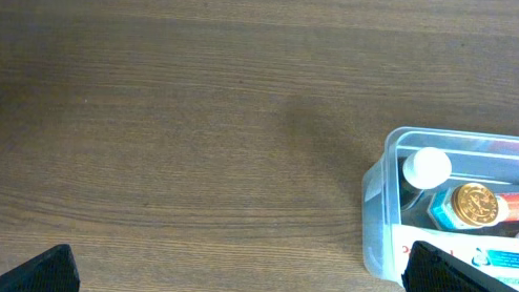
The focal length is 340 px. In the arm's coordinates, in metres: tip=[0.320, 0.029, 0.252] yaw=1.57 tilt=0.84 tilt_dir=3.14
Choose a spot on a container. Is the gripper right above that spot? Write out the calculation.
Container: at (511, 163)
Going straight down, the gripper lands at: (240, 275)
Gap right in the image ≈ 0.261 m
Gap up in the image ≈ 0.102 m
Image right, in the arm's axes = (cos(yaw), sin(yaw)) = (cos(1.57), sin(1.57)) = (0.001, 1.000)
Image up, in the arm's axes = (-sin(yaw), cos(yaw)) = (-1.000, 0.001)
Move = gap right × image right + gap up × image up = 0.261 × (0.001, 1.000) + 0.102 × (-1.000, 0.001) = (-0.102, 0.261) m
Target = tip + move = (0.320, 0.029) + (-0.102, 0.261) = (0.218, 0.290) m
Distance to move = √((-0.102)² + 0.261²) = 0.280 m
Lined up (within 0.02 m)? 0.280 ≥ 0.02, so no
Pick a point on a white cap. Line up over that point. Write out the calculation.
White cap: at (427, 167)
Going straight down, the gripper lands at: (240, 275)
Gap right in the image ≈ 0.144 m
Gap up in the image ≈ 0.078 m
Image right, in the arm's axes = (cos(yaw), sin(yaw)) = (cos(1.57), sin(1.57)) = (0.001, 1.000)
Image up, in the arm's axes = (-sin(yaw), cos(yaw)) = (-1.000, 0.001)
Move = gap right × image right + gap up × image up = 0.144 × (0.001, 1.000) + 0.078 × (-1.000, 0.001) = (-0.078, 0.144) m
Target = tip + move = (0.320, 0.029) + (-0.078, 0.144) = (0.242, 0.173) m
Distance to move = √((-0.078)² + 0.144²) = 0.164 m
Lined up to begin with (within 0.02 m)? 0.164 ≥ 0.02, so no
